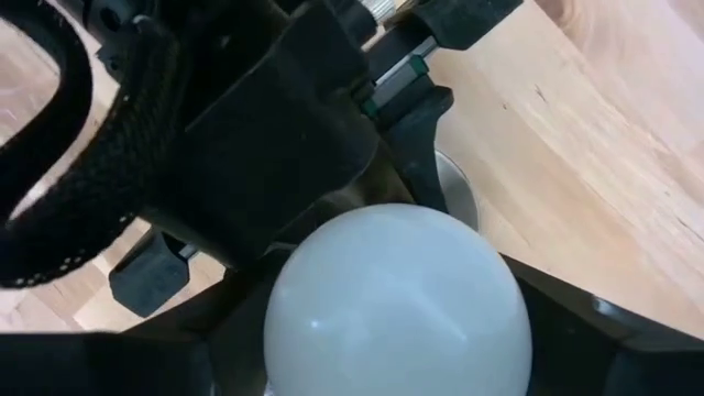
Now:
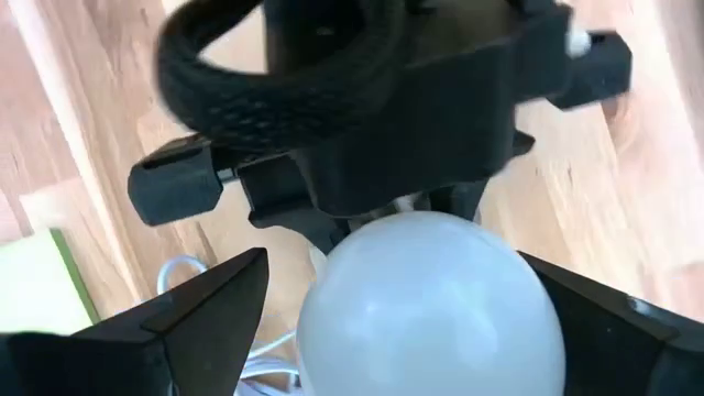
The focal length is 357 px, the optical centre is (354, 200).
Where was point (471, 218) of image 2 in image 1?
[434, 189]
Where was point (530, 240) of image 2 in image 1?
[527, 176]
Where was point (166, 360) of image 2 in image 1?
on the gripper
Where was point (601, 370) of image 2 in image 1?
on the gripper
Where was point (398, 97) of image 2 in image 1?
[205, 158]
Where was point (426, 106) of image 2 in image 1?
[236, 153]
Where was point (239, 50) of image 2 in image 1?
hidden
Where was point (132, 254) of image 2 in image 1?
hidden
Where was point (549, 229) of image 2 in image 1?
[542, 157]
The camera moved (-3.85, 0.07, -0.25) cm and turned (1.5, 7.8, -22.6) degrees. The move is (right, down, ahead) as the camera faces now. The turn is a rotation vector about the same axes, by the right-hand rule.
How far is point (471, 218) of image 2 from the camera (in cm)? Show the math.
In image 1: (434, 189)
Lens distortion: small
Corrected for the turn = (434, 189) rotated by (-1.5, -7.8, 22.6) degrees = (382, 220)
Shift in x = 382 − 471 = -89 px
Pixels from centre = 382 − 354 = 28 px
Depth = (focal length × move right − pixels from centre × move ahead) / shift = (357 × (-3.85) − 28 × (-0.25)) / (-89) = (-1374.45 − (-7)) / (-89) = -1367.45 / (-89) = 15.4 cm
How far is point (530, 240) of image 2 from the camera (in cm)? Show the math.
In image 1: (527, 176)
Lens distortion: small
Corrected for the turn = (527, 176) rotated by (-1.5, -7.8, 22.6) degrees = (466, 242)
Shift in x = 466 − 530 = -64 px
Pixels from centre = 466 − 354 = 112 px
Depth = (focal length × move right − pixels from centre × move ahead) / shift = (357 × (-3.85) − 112 × (-0.25)) / (-64) = (-1374.45 − (-28)) / (-64) = -1346.45 / (-64) = 21.0 cm
